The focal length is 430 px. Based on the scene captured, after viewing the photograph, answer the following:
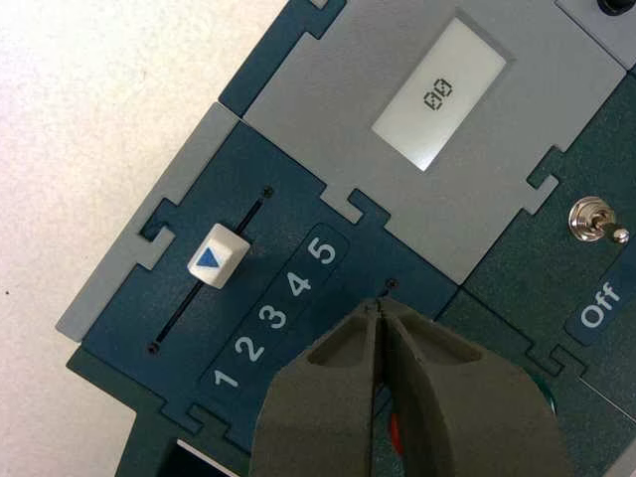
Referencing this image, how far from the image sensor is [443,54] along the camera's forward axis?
147 millimetres

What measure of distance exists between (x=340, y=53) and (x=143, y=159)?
137mm

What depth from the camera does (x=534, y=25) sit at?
0.145 metres

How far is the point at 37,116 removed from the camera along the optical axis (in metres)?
0.235

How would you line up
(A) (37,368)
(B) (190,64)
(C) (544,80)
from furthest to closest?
(A) (37,368)
(B) (190,64)
(C) (544,80)

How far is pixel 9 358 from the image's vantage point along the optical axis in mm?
252

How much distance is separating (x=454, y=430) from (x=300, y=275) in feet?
0.309

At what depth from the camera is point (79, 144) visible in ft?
0.776

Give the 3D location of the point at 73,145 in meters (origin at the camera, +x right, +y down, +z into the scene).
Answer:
(-0.128, -0.049, 0.237)

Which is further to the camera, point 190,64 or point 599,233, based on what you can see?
point 190,64

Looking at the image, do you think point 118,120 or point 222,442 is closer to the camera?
point 222,442

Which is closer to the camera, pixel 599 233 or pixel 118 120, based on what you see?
pixel 599 233

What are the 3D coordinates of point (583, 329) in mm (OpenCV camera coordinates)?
(103, 35, 158)

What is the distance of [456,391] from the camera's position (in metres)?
0.075

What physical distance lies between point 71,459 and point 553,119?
12.13 inches

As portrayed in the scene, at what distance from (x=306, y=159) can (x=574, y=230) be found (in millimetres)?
102

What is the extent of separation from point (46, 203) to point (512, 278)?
0.236m

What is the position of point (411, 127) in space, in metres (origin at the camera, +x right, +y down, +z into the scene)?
(0.034, -0.039, 0.151)

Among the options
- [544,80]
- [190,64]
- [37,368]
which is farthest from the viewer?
[37,368]

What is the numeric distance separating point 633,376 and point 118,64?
0.280m

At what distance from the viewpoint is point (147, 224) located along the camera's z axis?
6.07 inches

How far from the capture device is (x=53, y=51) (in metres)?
0.230

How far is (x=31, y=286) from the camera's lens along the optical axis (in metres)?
0.247
